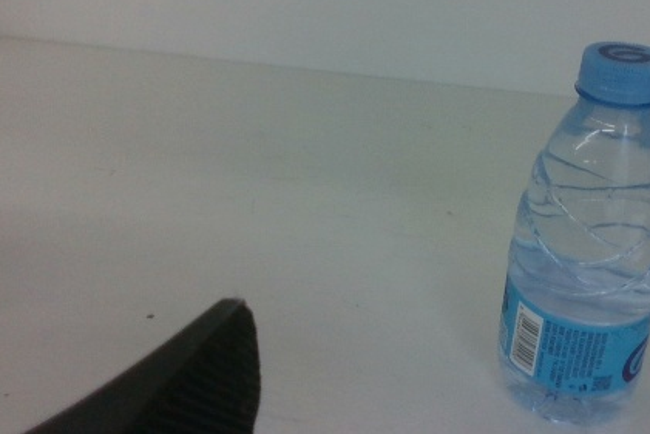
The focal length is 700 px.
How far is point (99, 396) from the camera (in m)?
0.09
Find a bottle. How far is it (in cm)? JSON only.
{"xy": [589, 254], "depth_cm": 26.3}
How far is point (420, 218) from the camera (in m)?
0.45
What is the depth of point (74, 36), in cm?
66.3
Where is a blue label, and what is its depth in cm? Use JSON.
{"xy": [581, 359], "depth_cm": 27.8}
